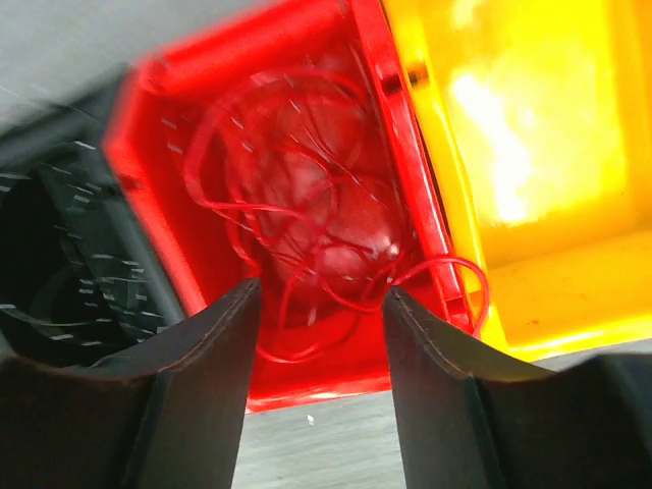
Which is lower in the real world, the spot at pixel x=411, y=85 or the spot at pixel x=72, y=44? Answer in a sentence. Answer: The one that's lower is the spot at pixel x=72, y=44.
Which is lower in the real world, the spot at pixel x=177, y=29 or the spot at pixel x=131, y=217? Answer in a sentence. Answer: Of the spot at pixel x=177, y=29 and the spot at pixel x=131, y=217, the spot at pixel x=177, y=29 is lower.
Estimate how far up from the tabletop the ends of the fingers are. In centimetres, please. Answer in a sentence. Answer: The tool tip's height over the tabletop is 9.1 cm.
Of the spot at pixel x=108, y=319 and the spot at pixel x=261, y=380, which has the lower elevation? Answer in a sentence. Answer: The one that's lower is the spot at pixel x=108, y=319.
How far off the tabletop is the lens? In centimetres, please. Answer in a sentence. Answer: The lens's height over the tabletop is 22.3 cm.
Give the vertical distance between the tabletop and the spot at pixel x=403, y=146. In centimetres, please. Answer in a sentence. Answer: Measured up from the tabletop, the spot at pixel x=403, y=146 is at 7.5 cm.
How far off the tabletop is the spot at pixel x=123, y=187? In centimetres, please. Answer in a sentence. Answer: Relative to the tabletop, the height of the spot at pixel x=123, y=187 is 7.8 cm.
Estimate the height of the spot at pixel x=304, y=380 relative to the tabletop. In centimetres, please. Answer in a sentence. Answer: Measured up from the tabletop, the spot at pixel x=304, y=380 is at 7.1 cm.
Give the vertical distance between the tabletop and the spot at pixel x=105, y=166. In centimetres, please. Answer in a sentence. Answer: The spot at pixel x=105, y=166 is 7.7 cm above the tabletop.
